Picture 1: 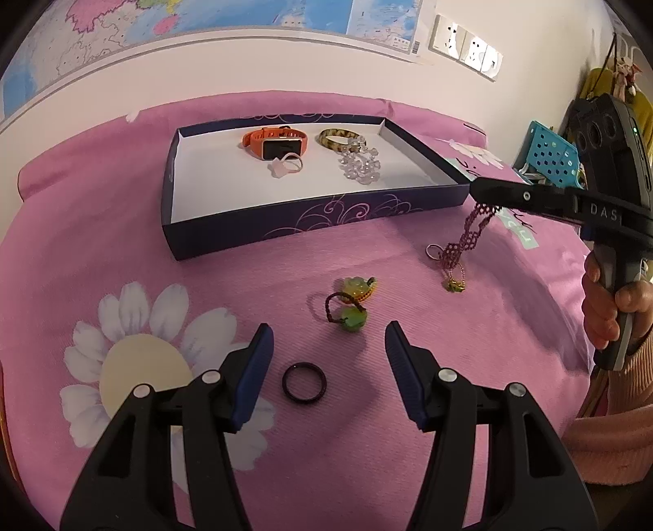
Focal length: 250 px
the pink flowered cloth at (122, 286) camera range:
12.7 centimeters
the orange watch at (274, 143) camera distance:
23.1 centimeters
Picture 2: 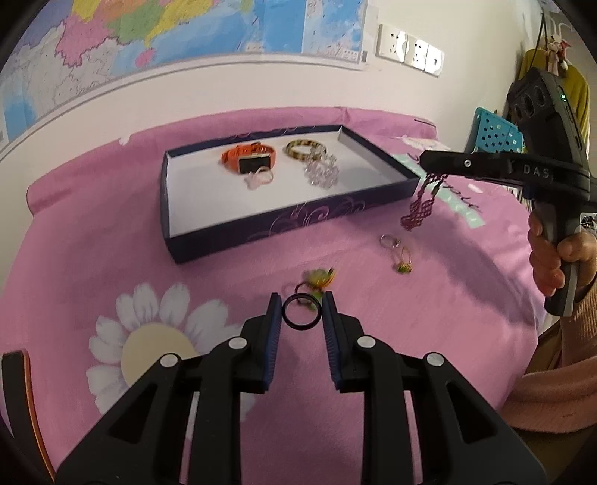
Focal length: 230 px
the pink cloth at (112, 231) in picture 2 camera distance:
19.4 centimeters
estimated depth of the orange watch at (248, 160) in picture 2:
26.6 centimeters
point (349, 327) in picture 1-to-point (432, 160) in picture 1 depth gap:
14.9 centimeters
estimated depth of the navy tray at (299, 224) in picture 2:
21.6 centimeters
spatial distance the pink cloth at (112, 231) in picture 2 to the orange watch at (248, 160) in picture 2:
18.7 centimeters
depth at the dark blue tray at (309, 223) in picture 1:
18.1 centimeters
